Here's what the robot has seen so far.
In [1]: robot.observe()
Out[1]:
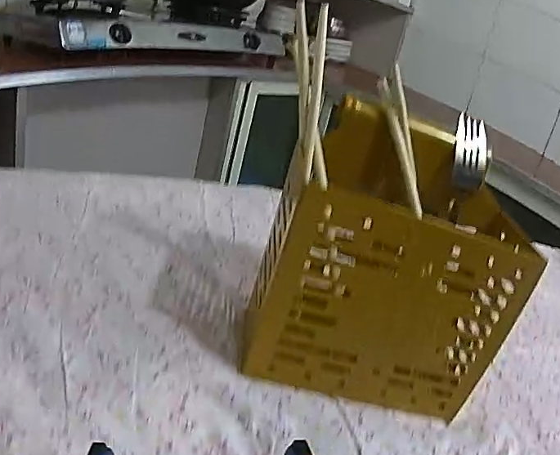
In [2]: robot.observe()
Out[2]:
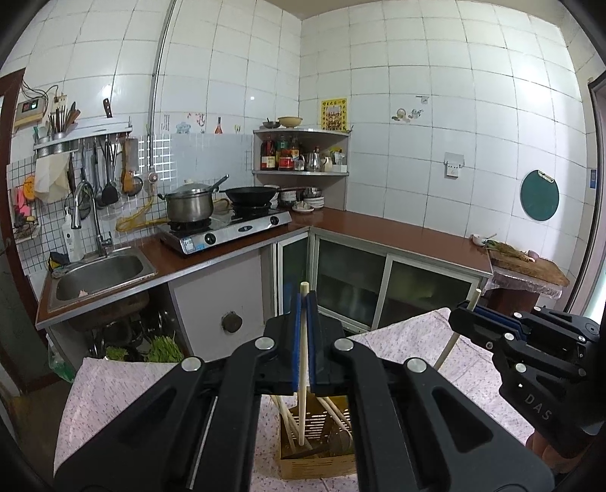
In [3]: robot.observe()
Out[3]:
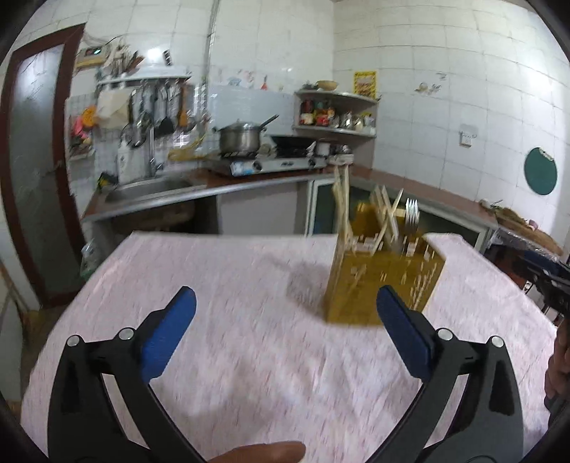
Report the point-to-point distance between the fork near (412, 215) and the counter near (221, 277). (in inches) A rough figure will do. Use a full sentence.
The fork near (412, 215) and the counter near (221, 277) sit about 13 inches from each other.

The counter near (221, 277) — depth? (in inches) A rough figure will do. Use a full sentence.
Seen from the camera, the counter near (221, 277) lies at a depth of 15 inches.

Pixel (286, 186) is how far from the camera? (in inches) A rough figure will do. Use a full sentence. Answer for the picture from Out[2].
Seen from the camera, pixel (286, 186) lies at a depth of 77 inches.

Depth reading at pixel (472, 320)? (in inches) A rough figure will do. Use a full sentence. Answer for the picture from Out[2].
The distance from the camera to pixel (472, 320) is 5 inches.

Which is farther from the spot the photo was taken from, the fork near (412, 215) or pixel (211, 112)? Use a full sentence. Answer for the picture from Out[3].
Of the fork near (412, 215) and pixel (211, 112), the more remote from the camera is pixel (211, 112).

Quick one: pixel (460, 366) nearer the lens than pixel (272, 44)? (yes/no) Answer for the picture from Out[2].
yes

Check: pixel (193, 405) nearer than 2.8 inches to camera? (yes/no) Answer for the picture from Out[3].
no

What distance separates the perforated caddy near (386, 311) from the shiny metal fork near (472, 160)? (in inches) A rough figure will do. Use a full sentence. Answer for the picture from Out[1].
Between the perforated caddy near (386, 311) and the shiny metal fork near (472, 160), the distance is 5 inches.

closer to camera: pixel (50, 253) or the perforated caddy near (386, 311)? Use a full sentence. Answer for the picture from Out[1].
Out of pixel (50, 253) and the perforated caddy near (386, 311), closest to the camera is the perforated caddy near (386, 311).

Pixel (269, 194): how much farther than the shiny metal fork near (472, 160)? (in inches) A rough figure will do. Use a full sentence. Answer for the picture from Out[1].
The extra depth of pixel (269, 194) over the shiny metal fork near (472, 160) is 9 inches.

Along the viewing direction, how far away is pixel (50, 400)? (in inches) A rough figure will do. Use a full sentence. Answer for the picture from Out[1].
Pixel (50, 400) is at a depth of 9 inches.

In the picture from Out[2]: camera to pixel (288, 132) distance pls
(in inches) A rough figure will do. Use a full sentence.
Along the camera's viewing axis, pixel (288, 132) is 63 inches out.

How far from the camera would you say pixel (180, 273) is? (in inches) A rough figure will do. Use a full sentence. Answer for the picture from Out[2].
Pixel (180, 273) is at a depth of 32 inches.

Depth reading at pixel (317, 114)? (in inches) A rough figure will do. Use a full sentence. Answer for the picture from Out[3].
Relative to the camera, pixel (317, 114) sits at a depth of 67 inches.

